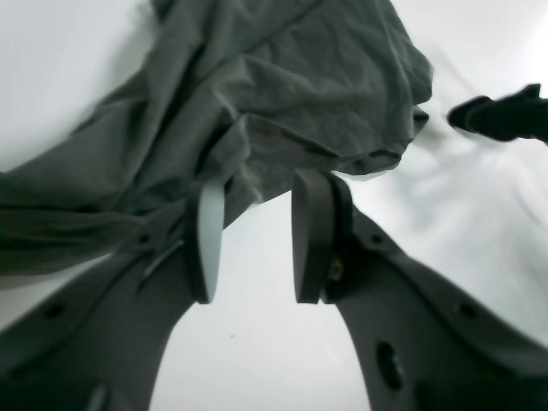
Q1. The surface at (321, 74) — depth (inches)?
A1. About 10in.

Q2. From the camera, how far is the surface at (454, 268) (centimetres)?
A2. About 29cm.

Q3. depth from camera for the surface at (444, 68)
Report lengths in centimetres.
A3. About 38cm.

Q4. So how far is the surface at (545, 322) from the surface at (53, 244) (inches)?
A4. About 16in.

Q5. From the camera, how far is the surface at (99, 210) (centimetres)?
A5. About 17cm.

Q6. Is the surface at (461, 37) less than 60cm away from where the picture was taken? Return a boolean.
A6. True

